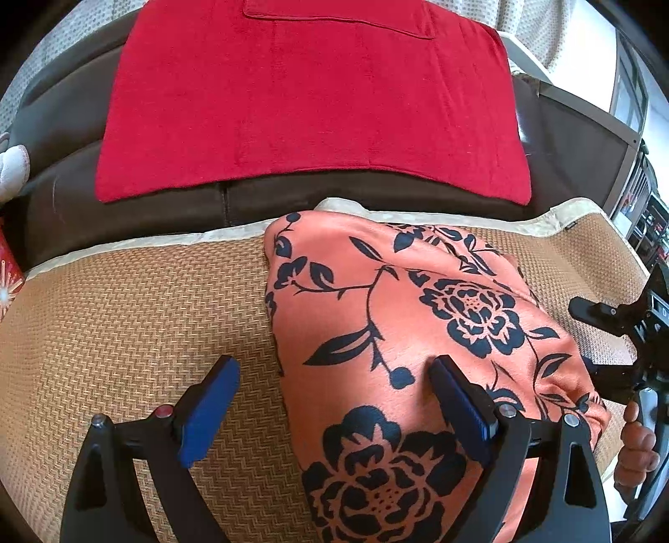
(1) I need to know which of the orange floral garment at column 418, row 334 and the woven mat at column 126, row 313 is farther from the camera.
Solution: woven mat
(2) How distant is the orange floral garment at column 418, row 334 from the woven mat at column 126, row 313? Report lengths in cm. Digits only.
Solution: 28.9
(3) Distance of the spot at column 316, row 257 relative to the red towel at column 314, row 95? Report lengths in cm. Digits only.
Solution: 28.9
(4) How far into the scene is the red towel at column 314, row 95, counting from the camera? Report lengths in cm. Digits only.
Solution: 31.1
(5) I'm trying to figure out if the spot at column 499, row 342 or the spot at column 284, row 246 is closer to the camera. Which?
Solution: spot at column 499, row 342
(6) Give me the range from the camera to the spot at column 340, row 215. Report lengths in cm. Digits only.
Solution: 23.1
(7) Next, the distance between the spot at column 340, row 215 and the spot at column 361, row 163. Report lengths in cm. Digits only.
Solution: 18.9
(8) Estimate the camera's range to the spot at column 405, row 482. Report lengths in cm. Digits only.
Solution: 9.3
